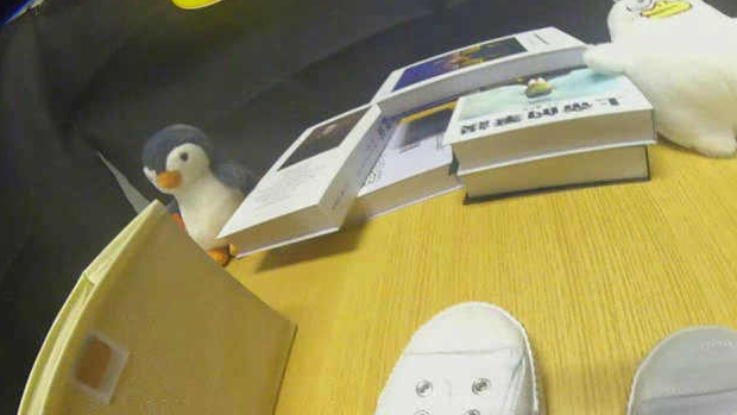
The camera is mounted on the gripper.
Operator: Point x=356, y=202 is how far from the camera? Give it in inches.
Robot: 16.3 inches.
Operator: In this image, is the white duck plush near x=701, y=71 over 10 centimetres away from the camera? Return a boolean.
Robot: true
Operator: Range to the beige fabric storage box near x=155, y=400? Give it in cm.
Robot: The depth is 19.1 centimetres.
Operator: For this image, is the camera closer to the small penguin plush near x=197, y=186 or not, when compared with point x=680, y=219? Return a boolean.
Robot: false
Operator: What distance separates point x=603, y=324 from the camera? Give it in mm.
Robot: 182 millimetres.
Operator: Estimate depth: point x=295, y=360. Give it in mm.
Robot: The depth is 301 millimetres.
